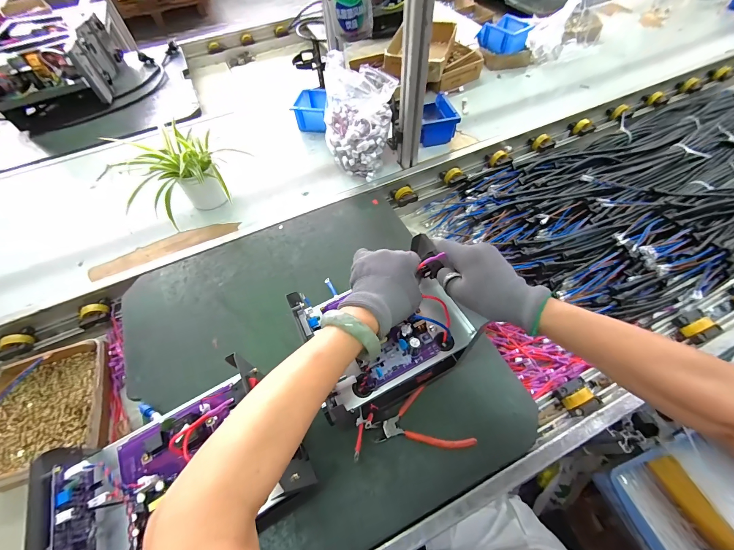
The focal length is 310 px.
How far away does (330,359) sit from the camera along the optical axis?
28.1 cm

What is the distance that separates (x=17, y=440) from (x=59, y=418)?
0.199 ft

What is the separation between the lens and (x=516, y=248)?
2.293 ft

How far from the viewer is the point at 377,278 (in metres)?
0.346

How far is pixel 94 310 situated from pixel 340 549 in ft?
2.107

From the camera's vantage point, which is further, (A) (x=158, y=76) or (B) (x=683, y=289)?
(A) (x=158, y=76)

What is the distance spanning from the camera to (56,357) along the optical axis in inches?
23.42

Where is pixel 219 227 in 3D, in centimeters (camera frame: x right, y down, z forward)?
(-34.2, -11.0, 71.7)

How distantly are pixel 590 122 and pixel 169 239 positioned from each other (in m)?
1.165

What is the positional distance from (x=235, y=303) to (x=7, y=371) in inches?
17.18

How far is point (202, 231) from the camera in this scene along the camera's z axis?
2.347 ft

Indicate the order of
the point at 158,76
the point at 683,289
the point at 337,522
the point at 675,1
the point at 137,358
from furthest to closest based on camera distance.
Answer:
the point at 675,1
the point at 158,76
the point at 683,289
the point at 137,358
the point at 337,522

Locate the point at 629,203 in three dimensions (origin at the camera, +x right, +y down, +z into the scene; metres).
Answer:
(0.633, -0.172, 0.746)

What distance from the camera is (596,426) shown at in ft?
1.501

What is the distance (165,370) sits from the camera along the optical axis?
52.8 centimetres

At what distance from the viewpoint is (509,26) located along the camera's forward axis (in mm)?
1032

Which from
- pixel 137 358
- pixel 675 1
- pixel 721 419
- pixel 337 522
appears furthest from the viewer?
pixel 675 1

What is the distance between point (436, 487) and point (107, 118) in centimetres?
126.5

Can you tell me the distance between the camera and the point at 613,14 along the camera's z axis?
1.197 metres

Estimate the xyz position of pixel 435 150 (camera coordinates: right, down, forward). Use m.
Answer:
(0.183, -0.334, 0.828)

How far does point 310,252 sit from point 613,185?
2.521ft

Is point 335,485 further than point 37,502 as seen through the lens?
Yes

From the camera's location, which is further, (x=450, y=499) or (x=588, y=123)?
(x=588, y=123)
